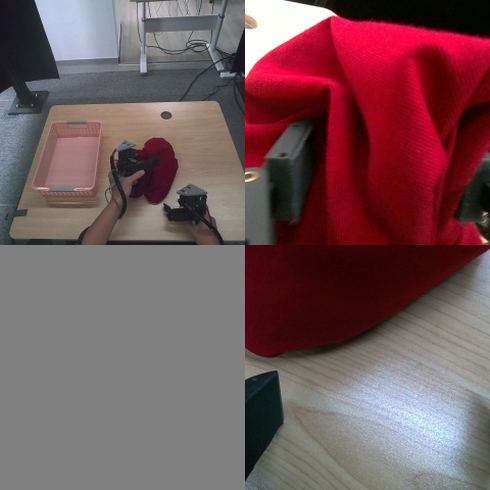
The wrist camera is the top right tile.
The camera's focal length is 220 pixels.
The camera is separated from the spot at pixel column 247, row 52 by 268 mm.
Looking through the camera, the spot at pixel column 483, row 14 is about 907 mm away.
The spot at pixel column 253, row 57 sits 268 mm from the camera.
